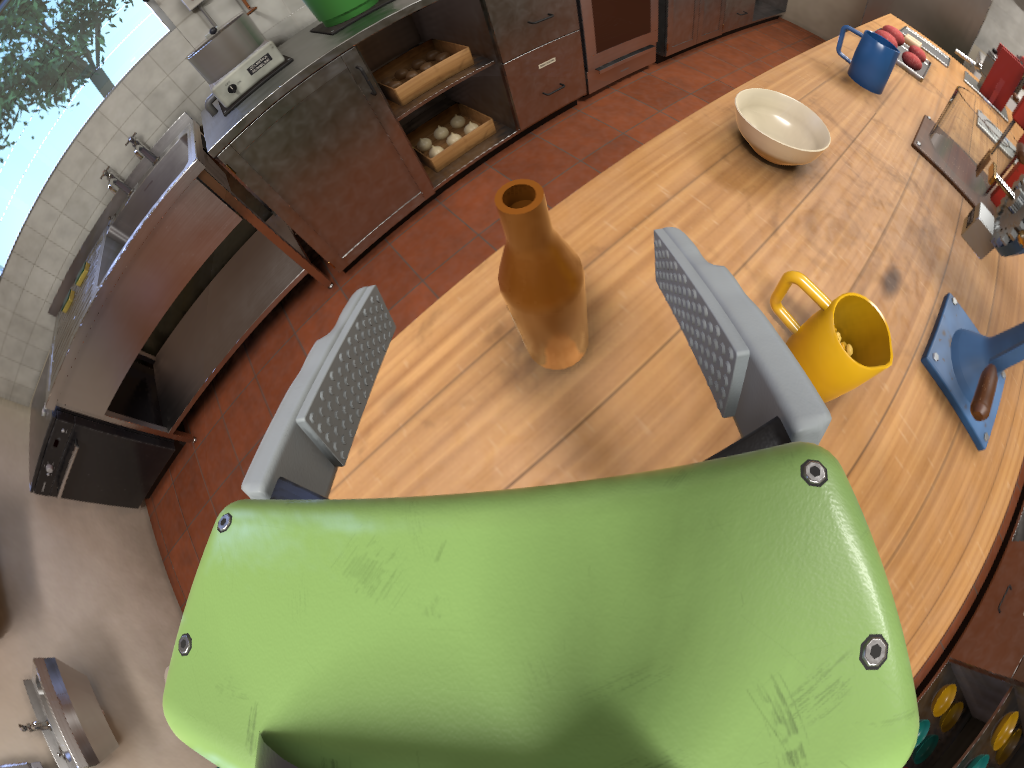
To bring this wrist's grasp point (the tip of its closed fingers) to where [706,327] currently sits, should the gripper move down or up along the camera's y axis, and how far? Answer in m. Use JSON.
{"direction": "down", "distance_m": 0.024}

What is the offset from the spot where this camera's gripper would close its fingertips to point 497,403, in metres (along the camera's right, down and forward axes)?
(-0.015, 0.057, 0.231)

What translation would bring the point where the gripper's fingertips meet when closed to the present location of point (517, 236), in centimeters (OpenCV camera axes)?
(0.2, -4.0, 6.0)

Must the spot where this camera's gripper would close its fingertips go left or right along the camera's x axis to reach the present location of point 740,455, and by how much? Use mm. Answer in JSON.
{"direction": "right", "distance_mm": 30}

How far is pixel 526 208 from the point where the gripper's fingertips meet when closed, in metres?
0.065

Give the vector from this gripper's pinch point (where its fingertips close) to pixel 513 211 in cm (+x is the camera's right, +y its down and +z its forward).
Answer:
(0.0, -4.8, 4.3)

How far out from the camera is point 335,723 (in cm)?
3.0

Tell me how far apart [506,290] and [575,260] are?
0.161 feet

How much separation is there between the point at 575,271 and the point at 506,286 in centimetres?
4.5

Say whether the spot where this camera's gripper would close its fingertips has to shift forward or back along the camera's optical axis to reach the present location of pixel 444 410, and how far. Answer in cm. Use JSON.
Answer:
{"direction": "forward", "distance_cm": 24.0}

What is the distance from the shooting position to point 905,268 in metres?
0.310

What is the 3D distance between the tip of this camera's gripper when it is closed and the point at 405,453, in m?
0.280

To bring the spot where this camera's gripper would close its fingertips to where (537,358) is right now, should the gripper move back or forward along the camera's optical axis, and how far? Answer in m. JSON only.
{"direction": "forward", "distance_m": 0.209}

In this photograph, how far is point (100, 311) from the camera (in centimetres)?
81.5

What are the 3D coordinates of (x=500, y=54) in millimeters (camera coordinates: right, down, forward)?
(-45, -1293, 1159)

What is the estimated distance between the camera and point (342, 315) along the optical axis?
0.130 m

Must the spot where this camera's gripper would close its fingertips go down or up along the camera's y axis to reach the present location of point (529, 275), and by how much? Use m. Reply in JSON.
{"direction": "up", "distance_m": 0.026}

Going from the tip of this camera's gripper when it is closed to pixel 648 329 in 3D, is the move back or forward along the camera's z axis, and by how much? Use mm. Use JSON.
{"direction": "forward", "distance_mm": 221}

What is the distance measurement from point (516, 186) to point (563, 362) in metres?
0.183

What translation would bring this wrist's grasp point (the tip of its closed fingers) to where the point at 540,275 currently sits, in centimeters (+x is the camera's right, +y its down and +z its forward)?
(1.6, -2.6, 8.6)
